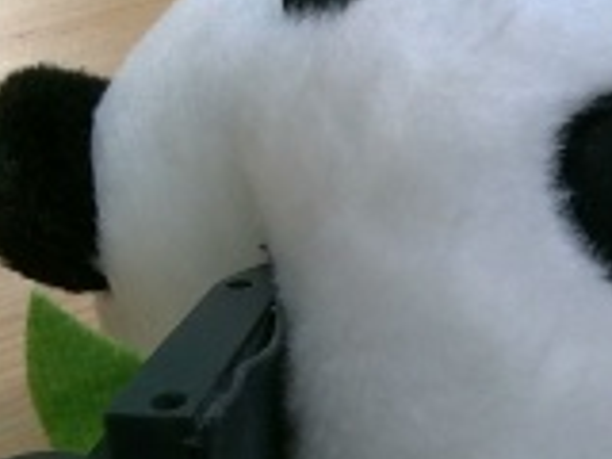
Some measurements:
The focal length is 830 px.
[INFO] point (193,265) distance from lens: 10.0 cm
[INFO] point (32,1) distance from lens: 24.7 cm
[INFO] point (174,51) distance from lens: 10.1 cm
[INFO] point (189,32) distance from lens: 10.0 cm
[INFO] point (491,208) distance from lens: 8.4 cm
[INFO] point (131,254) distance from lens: 10.6 cm
